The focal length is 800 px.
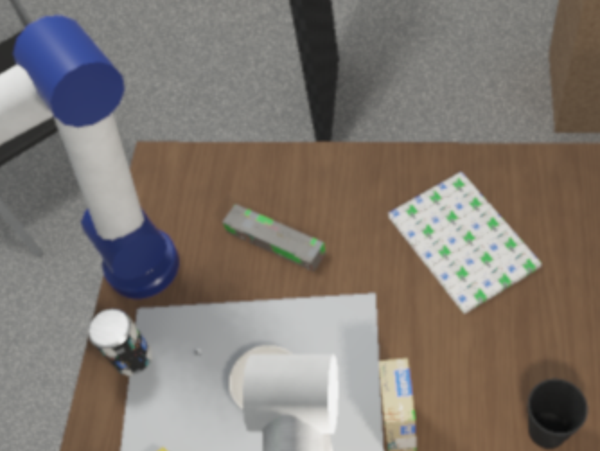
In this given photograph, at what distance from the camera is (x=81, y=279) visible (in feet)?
8.456

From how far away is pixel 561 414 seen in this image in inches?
46.41

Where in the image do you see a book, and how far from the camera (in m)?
[464, 241], 1.369 m

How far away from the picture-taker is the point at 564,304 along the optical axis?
4.241 feet

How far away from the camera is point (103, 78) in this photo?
1031 mm

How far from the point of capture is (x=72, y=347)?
245.1 centimetres

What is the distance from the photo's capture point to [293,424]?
0.541m

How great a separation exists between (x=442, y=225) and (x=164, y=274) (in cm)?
49.1

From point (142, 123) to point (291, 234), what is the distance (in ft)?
5.383

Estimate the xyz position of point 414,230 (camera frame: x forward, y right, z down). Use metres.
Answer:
(1.394, 0.201, 0.010)

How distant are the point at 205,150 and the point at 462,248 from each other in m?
0.539

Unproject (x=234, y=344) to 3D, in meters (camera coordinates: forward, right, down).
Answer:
(1.337, -0.110, 0.199)

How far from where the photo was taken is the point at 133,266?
1331mm

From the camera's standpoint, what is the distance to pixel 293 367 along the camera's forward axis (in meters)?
0.552
